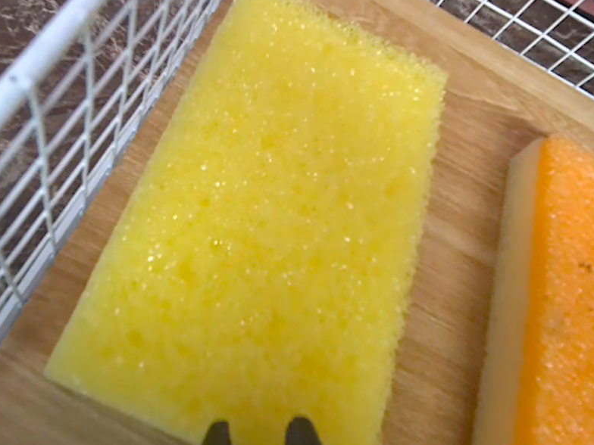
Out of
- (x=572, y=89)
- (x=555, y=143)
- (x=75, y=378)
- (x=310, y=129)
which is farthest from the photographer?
(x=572, y=89)

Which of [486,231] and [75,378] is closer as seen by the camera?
[75,378]

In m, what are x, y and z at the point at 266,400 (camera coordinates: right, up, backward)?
(-0.008, -0.036, -0.119)

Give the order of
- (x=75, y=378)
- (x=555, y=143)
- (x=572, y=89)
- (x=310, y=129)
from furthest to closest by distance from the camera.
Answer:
(x=572, y=89) → (x=555, y=143) → (x=310, y=129) → (x=75, y=378)

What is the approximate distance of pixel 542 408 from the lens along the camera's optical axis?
0.439ft

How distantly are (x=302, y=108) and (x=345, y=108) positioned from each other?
13 mm

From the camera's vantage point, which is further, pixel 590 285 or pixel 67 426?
pixel 590 285

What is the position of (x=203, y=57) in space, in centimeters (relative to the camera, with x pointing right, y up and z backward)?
(-2.6, 4.3, -13.6)

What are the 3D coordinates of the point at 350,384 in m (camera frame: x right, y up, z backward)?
(0.012, -0.035, -0.126)

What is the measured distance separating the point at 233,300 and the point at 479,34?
150 millimetres

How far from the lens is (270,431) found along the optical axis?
11.8cm

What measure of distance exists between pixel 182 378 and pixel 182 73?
79mm

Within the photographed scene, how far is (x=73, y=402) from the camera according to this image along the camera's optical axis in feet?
0.363

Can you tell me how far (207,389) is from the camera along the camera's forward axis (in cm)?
11.5

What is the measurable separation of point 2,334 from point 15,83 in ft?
0.250

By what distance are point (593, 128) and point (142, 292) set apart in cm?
18.3

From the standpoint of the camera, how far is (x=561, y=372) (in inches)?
5.46

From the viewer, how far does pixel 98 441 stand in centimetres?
11.0

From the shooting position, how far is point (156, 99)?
137 millimetres

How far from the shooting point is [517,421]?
0.134 metres

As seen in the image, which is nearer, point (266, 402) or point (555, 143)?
point (266, 402)

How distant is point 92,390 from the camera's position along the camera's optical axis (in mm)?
107

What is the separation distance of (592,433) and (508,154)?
86 millimetres
